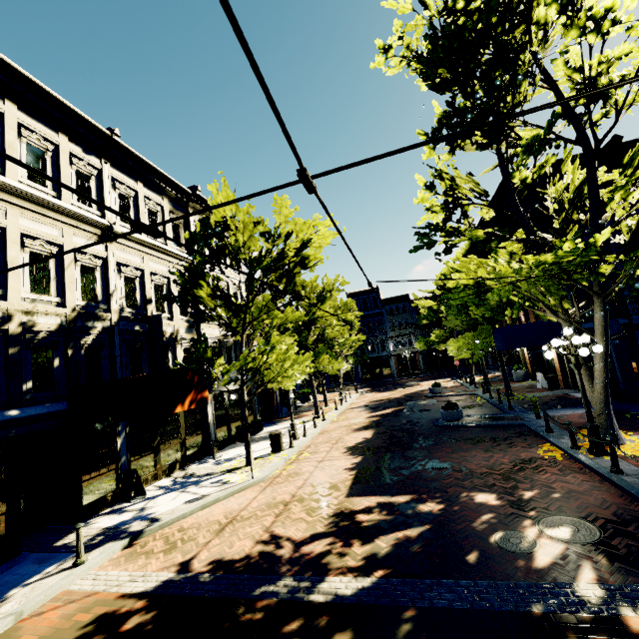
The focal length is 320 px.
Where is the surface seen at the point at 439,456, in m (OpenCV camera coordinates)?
(4.27, 4.88, 11.35)

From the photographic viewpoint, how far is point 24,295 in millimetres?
9570

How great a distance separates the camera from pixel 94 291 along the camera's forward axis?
11883mm

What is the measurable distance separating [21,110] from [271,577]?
50.1 ft

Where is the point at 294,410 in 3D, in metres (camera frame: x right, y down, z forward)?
(-2.22, 7.97, 27.86)

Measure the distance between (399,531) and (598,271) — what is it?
328 inches

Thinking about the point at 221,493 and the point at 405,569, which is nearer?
the point at 405,569

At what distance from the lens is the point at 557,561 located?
5.42 m

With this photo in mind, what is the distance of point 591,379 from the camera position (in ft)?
33.0

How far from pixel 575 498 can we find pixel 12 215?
55.1 ft

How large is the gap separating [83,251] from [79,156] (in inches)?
149

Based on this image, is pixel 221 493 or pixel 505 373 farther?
pixel 505 373

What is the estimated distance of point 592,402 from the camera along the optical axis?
999 centimetres

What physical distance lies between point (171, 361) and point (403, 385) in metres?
27.0

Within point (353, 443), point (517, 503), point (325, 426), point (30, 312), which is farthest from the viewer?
point (325, 426)

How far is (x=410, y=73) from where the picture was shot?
12.8m

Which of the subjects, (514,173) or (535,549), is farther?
(514,173)

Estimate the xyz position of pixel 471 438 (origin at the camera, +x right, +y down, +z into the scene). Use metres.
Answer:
(6.14, 4.81, 12.88)

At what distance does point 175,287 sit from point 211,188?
545 cm

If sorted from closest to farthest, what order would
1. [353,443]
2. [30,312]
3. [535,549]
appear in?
[535,549]
[30,312]
[353,443]

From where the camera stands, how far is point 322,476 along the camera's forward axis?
11109mm

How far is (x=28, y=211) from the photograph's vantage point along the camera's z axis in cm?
998

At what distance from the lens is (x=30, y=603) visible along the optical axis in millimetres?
6184
